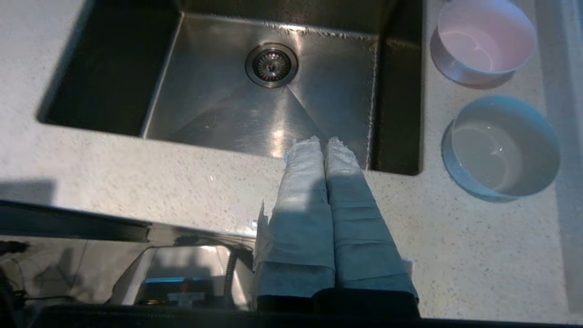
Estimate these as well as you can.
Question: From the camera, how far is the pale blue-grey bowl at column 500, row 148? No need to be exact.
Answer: About 0.36 m

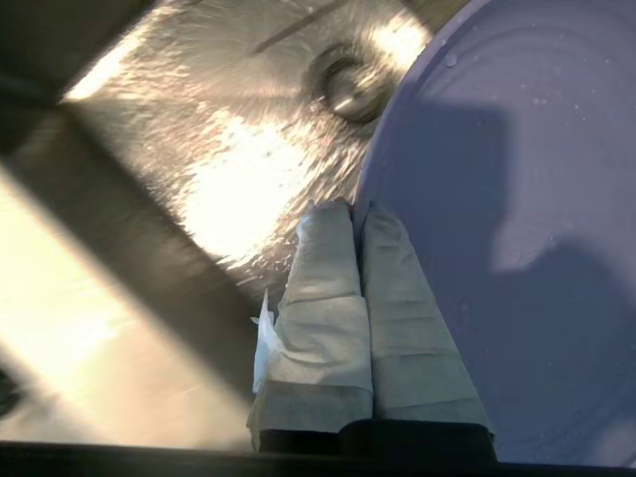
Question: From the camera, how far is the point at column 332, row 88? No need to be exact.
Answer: About 0.54 m

